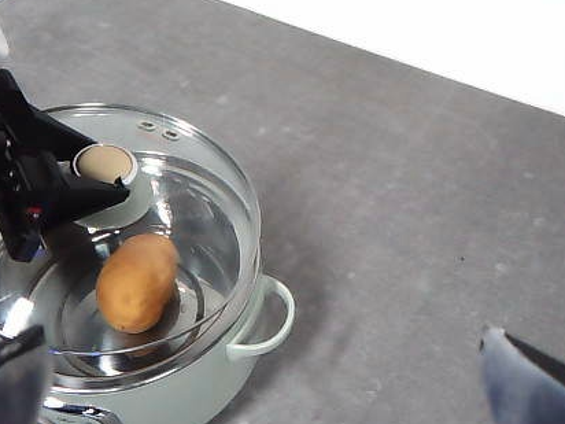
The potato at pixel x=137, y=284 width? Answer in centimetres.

6.7 centimeters

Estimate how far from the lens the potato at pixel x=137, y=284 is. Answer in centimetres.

52.3 centimeters

